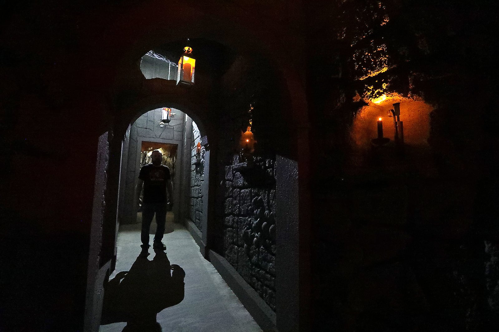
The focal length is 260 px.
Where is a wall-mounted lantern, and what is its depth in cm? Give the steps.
Location: (186, 67)
Edge pixels: (184, 83), (188, 39)
Size in the image = √((188 − 184)² + (83 − 39)²) = 44 px
Real size ≈ 41.0 cm
Distance from the camera = focal length × real size ÷ size in the image = 260 × 41.0 ÷ 44 = 242.3 cm
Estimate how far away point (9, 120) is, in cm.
85.9
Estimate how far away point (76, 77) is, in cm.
90.8
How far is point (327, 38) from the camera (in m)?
1.262
